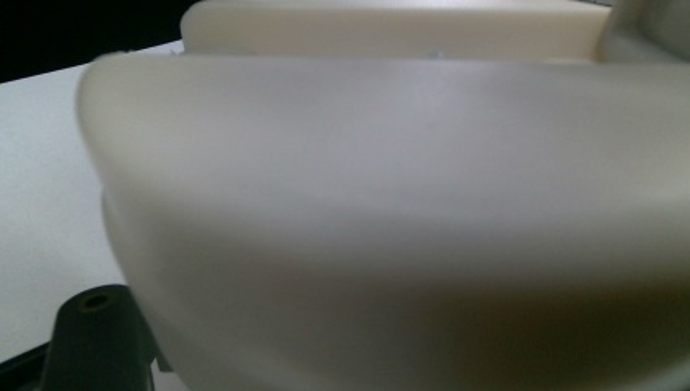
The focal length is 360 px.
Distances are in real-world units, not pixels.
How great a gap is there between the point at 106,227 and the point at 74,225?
0.019 m

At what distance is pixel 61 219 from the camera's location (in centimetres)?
18.2

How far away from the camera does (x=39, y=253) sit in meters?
0.164

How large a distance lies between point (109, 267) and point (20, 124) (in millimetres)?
186

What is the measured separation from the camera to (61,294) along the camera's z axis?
147mm

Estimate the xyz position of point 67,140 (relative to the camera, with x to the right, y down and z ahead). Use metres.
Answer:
(-0.192, -0.037, 0.243)

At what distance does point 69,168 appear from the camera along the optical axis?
21.7cm

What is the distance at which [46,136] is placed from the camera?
9.74 inches

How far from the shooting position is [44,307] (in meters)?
0.142

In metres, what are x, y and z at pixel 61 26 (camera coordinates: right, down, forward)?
(-0.449, -0.266, 0.557)

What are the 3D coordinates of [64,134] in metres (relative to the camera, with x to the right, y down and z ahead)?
(-0.199, -0.043, 0.249)

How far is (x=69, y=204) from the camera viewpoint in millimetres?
192

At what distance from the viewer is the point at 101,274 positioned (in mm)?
156

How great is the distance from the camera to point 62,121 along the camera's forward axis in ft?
0.864

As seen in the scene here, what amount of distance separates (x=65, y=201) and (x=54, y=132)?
91 millimetres
